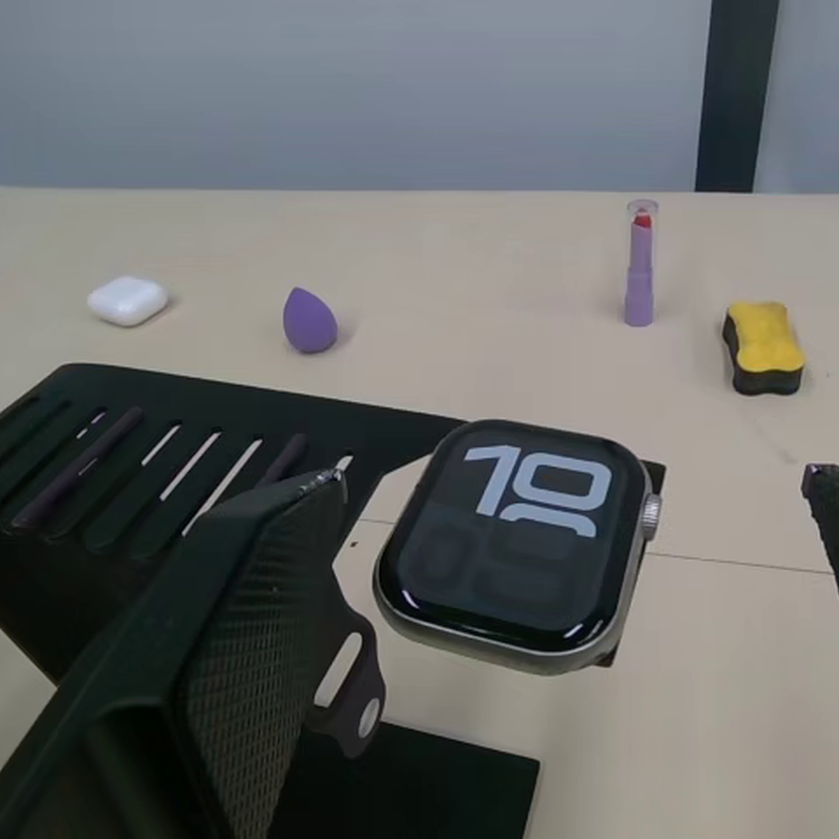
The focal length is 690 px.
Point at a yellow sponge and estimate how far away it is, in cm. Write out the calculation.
Pixel: (764, 343)
Edges: (728, 348), (801, 348)
Size in the image = 801 - 728 = 73 px
True size ≈ 4.0 cm
Distance = focal length · true size / size in the image = 690 · 4.0 / 73 = 37.8 cm
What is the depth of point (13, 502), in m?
0.133
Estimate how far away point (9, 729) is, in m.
0.278
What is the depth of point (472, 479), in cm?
11.0
